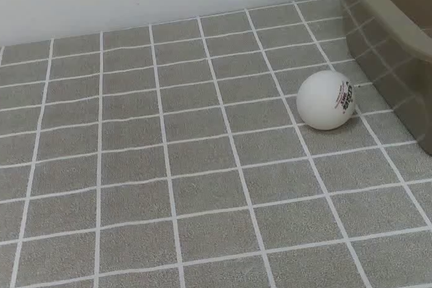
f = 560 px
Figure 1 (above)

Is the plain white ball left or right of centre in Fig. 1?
right
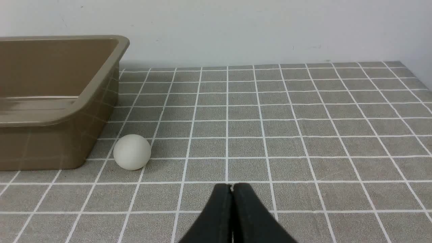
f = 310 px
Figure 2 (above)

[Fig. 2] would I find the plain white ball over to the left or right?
left
